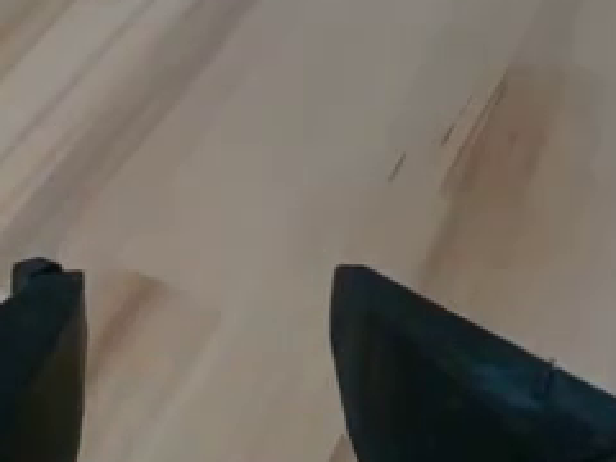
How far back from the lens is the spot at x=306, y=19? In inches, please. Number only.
14.2
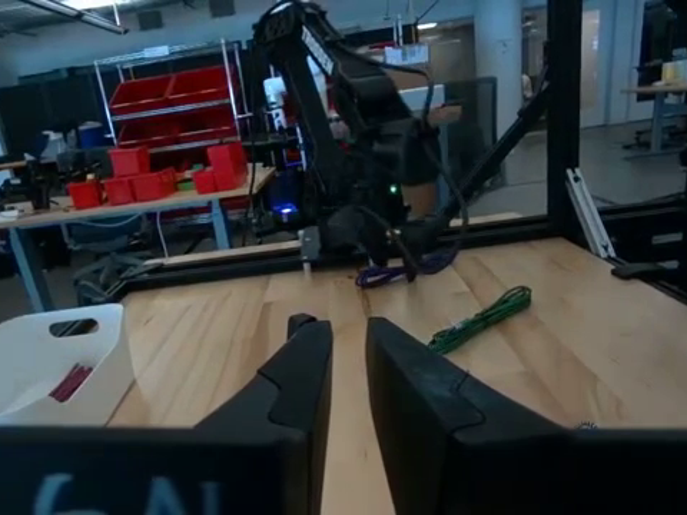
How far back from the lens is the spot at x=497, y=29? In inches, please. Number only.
168.6
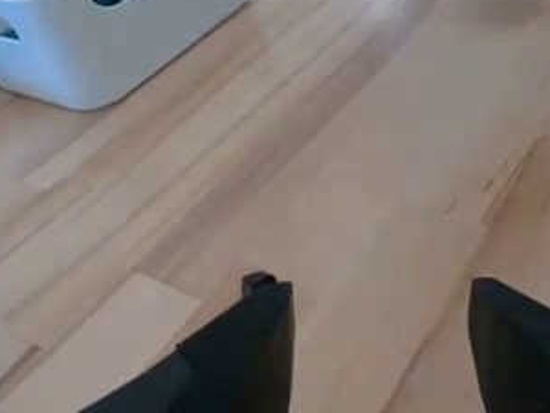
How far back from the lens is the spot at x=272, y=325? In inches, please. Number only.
3.3
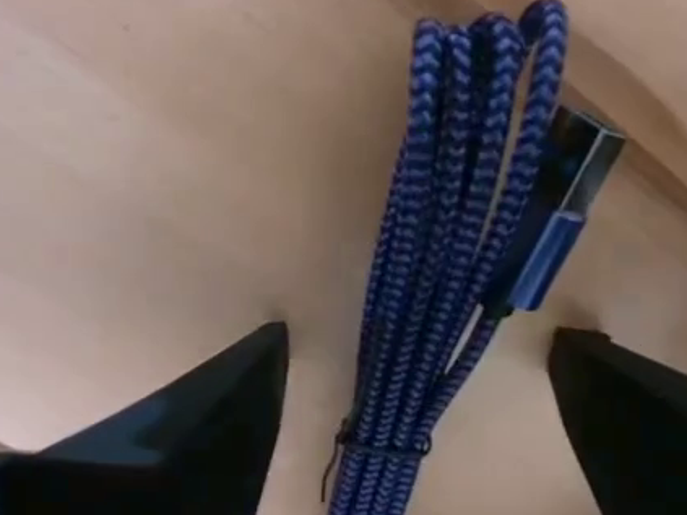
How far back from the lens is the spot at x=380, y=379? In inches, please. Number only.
3.8
